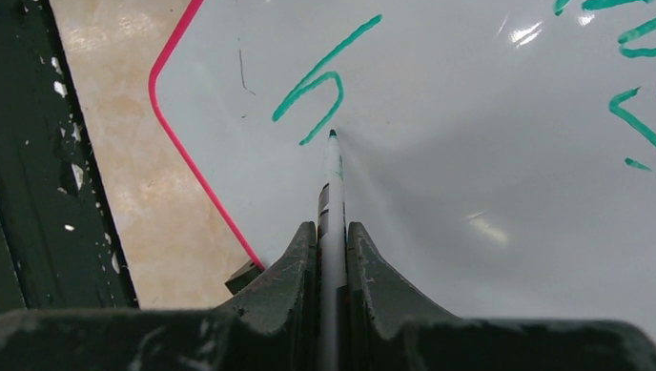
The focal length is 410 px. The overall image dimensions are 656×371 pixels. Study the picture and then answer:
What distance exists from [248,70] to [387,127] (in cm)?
8.0

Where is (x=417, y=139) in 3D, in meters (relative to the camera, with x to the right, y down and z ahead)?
(0.037, -0.019, 0.167)

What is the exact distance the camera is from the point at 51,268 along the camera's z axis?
11.40 inches

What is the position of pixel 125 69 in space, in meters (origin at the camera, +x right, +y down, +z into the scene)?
(-0.141, -0.081, 0.290)

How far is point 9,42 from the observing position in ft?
0.94

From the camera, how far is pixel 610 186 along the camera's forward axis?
0.13m

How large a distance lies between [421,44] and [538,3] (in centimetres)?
4.1

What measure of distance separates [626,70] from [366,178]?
0.360ft

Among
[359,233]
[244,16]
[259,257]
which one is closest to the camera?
[359,233]

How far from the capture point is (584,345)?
0.03m

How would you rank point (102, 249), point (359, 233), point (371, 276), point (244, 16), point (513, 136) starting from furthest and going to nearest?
point (102, 249), point (244, 16), point (513, 136), point (359, 233), point (371, 276)

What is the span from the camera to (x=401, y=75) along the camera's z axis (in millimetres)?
159

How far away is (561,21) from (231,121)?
0.547 feet

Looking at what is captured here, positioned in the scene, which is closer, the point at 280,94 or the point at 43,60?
the point at 280,94

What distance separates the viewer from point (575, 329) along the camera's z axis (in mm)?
32

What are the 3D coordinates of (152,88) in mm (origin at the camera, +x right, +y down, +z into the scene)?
(-111, -61, 262)

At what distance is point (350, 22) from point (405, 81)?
0.03m

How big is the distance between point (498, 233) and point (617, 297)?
46 mm

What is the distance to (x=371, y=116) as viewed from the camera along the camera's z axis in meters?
0.18

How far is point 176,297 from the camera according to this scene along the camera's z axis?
294mm

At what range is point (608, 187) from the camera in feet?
0.43

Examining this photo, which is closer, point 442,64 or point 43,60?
point 442,64

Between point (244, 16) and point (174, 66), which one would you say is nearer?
point (244, 16)
